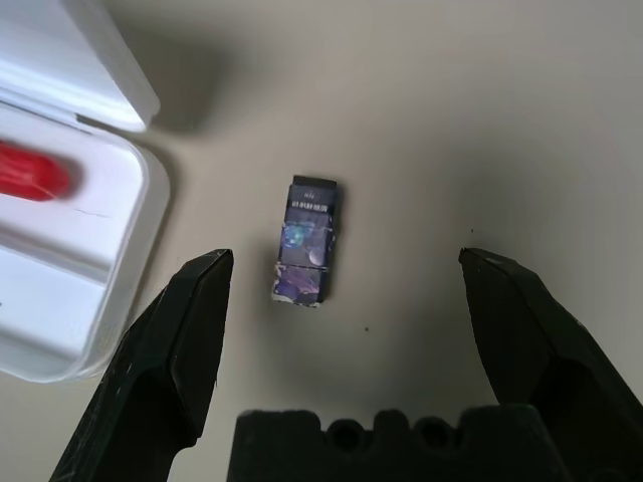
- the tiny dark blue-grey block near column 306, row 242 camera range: 13.1 cm
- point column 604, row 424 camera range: 6.8 cm
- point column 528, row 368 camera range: 8.4 cm
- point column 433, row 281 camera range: 14.0 cm
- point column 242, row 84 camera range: 14.7 cm
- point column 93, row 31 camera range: 8.9 cm
